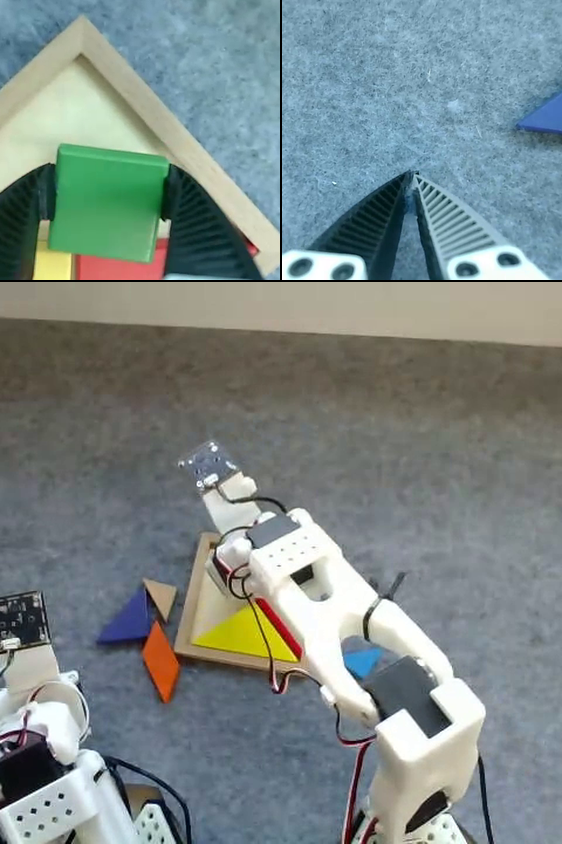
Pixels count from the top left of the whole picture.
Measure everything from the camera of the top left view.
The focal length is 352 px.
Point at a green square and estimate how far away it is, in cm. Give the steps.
Position in the image: (105, 207)
Endpoints: (100, 256), (114, 150)
Size in the image = √((114 − 100)² + (256 − 150)²) = 107 px
Real size ≈ 3.6 cm
Distance = focal length × real size ÷ size in the image = 352 × 3.6 ÷ 107 = 11.8 cm
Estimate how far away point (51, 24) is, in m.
0.14
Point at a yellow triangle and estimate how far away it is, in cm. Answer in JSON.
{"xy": [53, 278], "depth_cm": 13.3}
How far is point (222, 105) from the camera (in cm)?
14.1
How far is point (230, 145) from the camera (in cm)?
14.2
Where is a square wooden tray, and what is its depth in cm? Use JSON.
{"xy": [139, 92], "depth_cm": 13.1}
